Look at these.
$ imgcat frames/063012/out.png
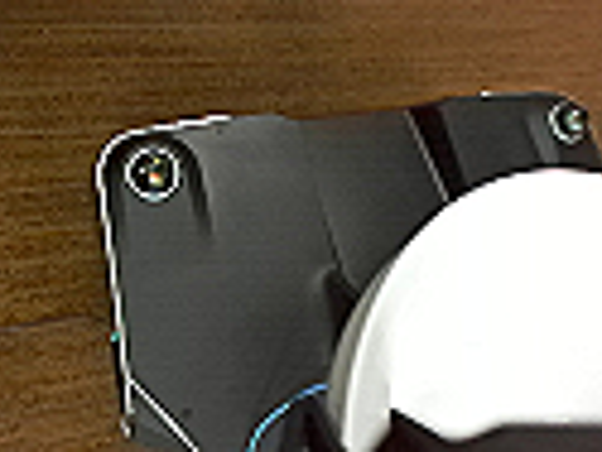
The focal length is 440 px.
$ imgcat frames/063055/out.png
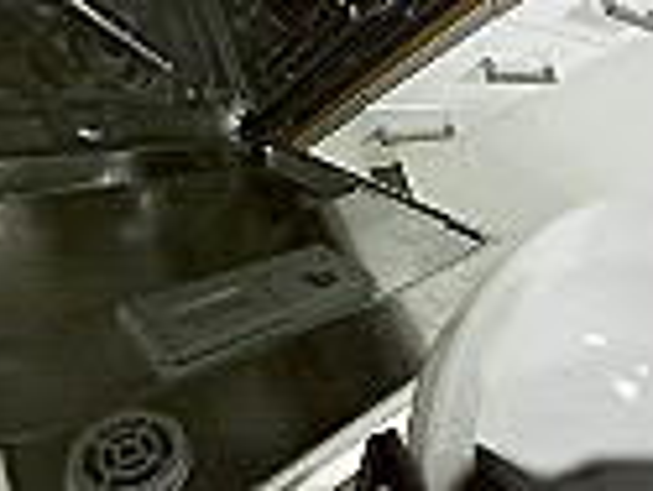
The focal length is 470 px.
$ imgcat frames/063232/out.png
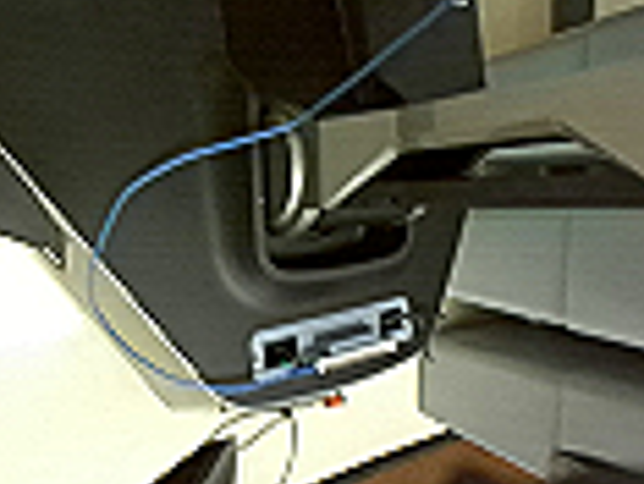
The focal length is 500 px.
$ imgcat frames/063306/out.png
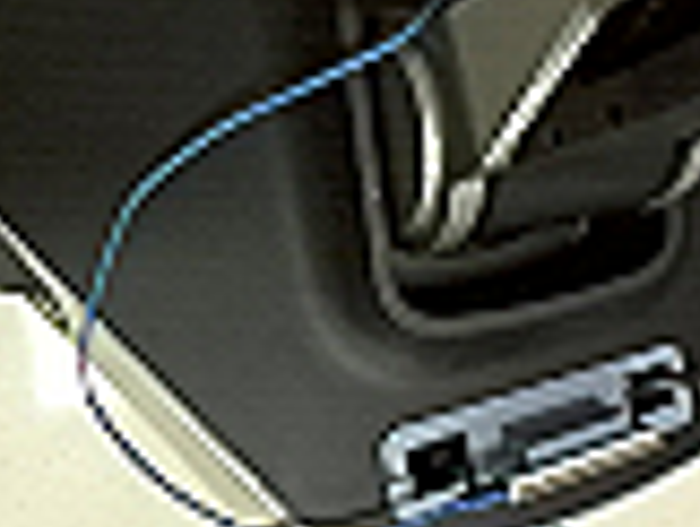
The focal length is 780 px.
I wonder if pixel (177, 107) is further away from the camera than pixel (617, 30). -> Yes
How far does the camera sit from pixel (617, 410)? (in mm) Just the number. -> 491
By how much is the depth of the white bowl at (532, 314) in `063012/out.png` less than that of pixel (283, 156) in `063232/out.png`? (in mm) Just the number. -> 296
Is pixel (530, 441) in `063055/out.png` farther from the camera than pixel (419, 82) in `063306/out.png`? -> No
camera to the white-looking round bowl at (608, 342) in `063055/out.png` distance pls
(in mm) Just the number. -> 152
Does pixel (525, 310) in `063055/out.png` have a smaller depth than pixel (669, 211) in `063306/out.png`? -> Yes
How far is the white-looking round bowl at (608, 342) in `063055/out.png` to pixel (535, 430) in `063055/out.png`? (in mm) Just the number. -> 38
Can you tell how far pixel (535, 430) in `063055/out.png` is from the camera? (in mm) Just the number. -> 146
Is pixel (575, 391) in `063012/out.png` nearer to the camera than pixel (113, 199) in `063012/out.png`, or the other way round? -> pixel (575, 391) in `063012/out.png`
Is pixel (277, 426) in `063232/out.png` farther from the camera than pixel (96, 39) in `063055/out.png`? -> Yes
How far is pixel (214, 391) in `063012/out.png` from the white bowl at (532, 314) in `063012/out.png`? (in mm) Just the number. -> 321
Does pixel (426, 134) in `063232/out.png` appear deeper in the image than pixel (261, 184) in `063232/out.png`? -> No
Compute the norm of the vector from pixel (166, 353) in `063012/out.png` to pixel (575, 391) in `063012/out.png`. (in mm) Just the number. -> 336
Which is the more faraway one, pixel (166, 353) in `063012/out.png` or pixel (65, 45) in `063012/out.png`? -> pixel (65, 45) in `063012/out.png`
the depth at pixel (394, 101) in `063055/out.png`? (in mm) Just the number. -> 741
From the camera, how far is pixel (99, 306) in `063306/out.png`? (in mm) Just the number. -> 392
